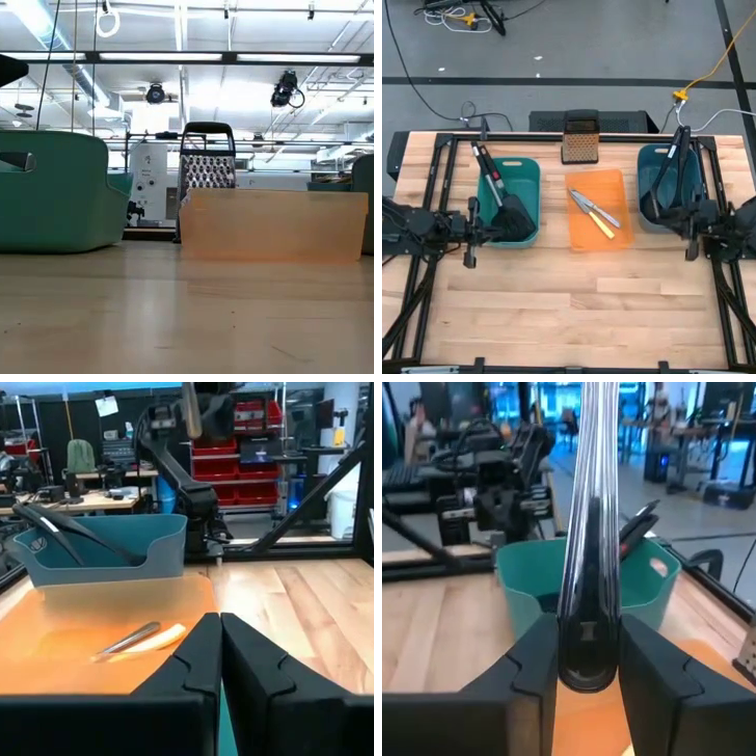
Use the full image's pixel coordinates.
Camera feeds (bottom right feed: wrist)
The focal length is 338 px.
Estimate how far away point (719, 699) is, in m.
0.059
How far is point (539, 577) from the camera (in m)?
0.629
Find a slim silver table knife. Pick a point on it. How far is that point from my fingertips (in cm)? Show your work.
Where the fingertips would meet: at (593, 628), depth ~ 10.9 cm
Slim silver table knife: at (595, 518), depth ~ 9.1 cm
Ahead = object depth - fingertip depth = 9.1 - 10.9 = -1.8 cm
Right of the fingertips ~ -0.1 cm
Down from the fingertips ~ -3.3 cm
Distance = sqrt(ahead**2 + right**2 + down**2) = sqrt((-1.8)**2 + (-0.1)**2 + (-3.3)**2) = 3.8 cm
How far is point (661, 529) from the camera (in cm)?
331.3
